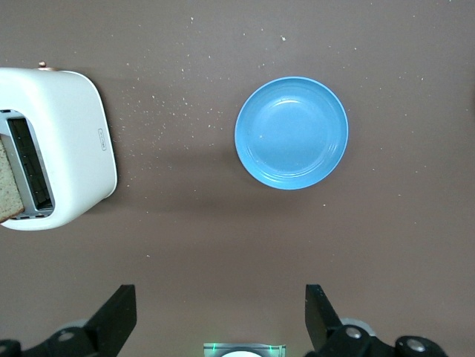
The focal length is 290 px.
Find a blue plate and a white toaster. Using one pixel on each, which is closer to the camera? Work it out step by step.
Blue plate: at (291, 132), depth ≈ 51.8 cm
White toaster: at (71, 142), depth ≈ 40.5 cm
Comparison: 40.5 < 51.8
Closer: white toaster
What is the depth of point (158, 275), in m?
0.62
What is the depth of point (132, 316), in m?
0.15
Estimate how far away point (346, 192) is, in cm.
55.9
